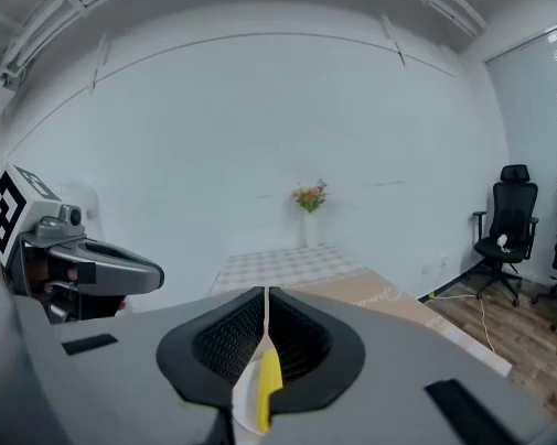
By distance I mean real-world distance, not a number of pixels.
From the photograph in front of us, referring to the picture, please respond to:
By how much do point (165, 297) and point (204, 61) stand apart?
5.131 feet

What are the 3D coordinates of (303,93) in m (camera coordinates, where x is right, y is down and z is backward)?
(0.157, -0.755, -0.806)

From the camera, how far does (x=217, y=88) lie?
0.755 m

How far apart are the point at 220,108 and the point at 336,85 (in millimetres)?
736

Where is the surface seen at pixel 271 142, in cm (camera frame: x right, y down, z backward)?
(-3.4, -43.5, -84.3)

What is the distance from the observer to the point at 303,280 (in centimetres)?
60.4

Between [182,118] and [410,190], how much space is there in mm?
1542

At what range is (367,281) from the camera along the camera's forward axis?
53.0 centimetres

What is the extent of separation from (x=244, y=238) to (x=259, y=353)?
65.1 centimetres

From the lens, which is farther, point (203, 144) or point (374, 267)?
point (374, 267)

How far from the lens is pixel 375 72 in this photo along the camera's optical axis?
2.666 feet

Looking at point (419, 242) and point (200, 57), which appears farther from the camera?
point (419, 242)

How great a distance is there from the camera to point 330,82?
806 millimetres

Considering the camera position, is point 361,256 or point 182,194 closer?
point 182,194

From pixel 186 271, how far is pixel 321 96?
133.6 centimetres

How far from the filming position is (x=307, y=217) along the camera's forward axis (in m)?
0.876

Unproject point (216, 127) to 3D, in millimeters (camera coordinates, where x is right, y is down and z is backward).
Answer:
(-342, -525, -799)

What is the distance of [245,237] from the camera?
91.9 centimetres

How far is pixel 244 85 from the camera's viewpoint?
0.767 metres

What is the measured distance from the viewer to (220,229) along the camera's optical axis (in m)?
0.899

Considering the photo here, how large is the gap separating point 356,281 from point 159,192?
42.15 inches
